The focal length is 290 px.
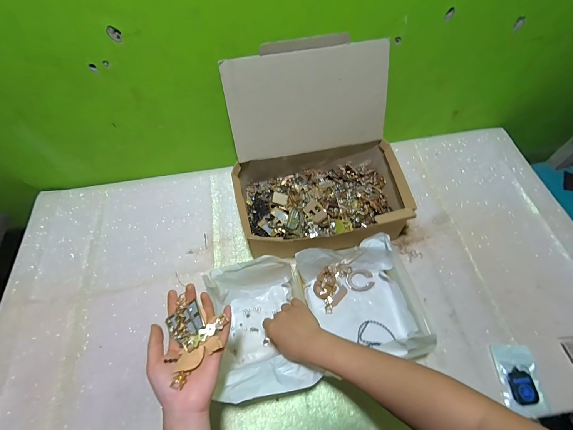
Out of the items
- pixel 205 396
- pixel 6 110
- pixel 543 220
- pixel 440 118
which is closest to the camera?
pixel 205 396

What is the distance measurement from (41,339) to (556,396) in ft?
2.963

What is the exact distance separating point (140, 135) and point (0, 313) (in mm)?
439

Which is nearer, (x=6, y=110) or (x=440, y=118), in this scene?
(x=6, y=110)

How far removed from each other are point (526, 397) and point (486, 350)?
0.078 metres

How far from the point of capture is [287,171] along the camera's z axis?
2.207 feet

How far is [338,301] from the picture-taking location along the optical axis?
55.7 centimetres

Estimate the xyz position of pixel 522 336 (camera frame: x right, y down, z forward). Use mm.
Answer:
(424, 218, 515)

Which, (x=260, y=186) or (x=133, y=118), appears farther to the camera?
(x=260, y=186)

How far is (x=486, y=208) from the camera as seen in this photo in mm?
629

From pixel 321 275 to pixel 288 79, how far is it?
1.243 ft

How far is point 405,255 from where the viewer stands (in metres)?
0.598

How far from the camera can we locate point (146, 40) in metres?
0.460

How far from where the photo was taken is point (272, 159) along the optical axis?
631 mm

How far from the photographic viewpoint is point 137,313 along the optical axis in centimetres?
56.2

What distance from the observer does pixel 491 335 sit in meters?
0.514

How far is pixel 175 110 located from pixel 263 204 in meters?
0.258

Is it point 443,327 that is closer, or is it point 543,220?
point 443,327

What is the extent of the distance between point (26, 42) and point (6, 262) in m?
0.493

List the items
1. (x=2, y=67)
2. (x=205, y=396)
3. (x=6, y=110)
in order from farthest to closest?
(x=6, y=110) > (x=2, y=67) > (x=205, y=396)

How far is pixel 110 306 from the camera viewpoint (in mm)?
570

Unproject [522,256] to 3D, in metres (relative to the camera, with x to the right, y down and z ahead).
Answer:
(0.475, 0.083, 0.578)

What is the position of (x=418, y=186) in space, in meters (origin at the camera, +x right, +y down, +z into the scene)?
(0.304, -0.066, 0.664)
